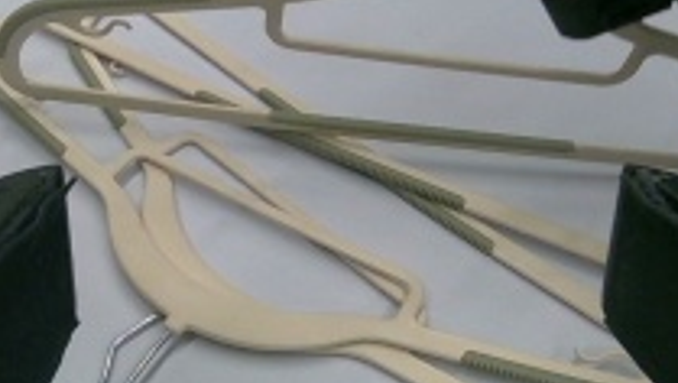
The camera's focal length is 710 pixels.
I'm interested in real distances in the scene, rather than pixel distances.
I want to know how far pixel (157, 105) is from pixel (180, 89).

0.8 inches.

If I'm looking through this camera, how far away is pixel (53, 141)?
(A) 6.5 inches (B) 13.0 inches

B

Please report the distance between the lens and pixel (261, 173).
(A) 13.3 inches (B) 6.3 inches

A

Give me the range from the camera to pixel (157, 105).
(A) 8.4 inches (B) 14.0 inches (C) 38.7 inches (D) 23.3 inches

B

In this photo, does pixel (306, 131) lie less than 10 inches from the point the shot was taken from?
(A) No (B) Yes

A

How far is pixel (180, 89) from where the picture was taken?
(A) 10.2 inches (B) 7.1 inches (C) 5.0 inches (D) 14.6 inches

D

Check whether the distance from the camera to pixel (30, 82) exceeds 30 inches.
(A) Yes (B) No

B

